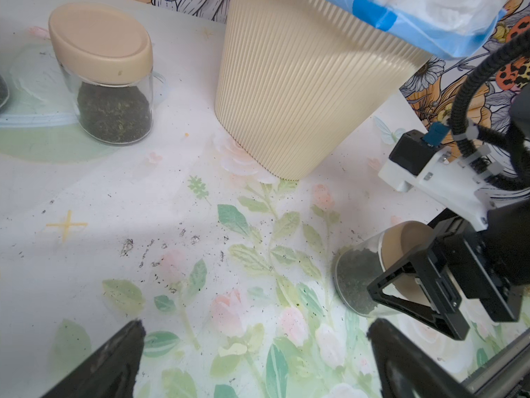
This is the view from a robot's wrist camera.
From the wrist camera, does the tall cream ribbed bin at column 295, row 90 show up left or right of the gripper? right
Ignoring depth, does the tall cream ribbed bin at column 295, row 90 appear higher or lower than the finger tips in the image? higher
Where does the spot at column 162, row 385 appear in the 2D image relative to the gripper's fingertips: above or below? below
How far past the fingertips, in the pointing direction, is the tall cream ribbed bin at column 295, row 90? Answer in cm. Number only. 21.4
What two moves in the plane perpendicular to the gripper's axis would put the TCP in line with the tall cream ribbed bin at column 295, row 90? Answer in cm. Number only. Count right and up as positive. [3.7, 7.4]
